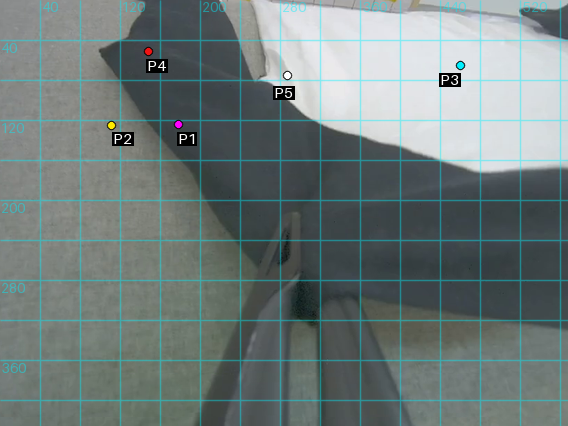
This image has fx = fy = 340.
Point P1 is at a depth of 0.182m.
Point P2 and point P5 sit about 0.118m from each other.
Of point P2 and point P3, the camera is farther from point P3.
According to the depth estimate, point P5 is 0.234m from the camera.
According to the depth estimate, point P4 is 0.212m from the camera.
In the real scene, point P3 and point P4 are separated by 0.241m, point to point.
